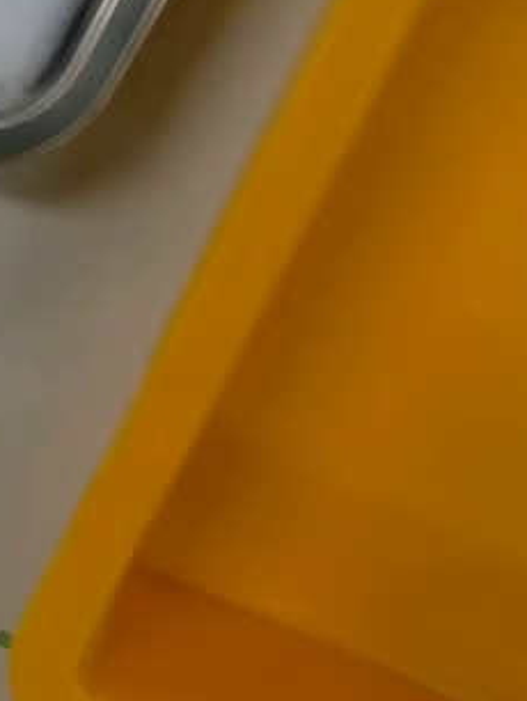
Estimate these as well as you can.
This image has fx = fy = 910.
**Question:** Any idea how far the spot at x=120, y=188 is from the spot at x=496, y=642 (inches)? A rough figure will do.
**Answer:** 7 inches

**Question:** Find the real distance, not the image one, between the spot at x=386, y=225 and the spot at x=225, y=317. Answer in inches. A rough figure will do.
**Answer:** 3 inches

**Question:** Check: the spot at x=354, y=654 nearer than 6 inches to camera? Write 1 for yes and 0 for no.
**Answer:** 0

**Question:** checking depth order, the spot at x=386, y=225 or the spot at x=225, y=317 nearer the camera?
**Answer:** the spot at x=225, y=317

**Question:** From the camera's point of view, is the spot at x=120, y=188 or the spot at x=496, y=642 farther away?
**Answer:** the spot at x=496, y=642

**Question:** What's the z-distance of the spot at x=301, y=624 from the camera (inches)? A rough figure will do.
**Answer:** 11 inches

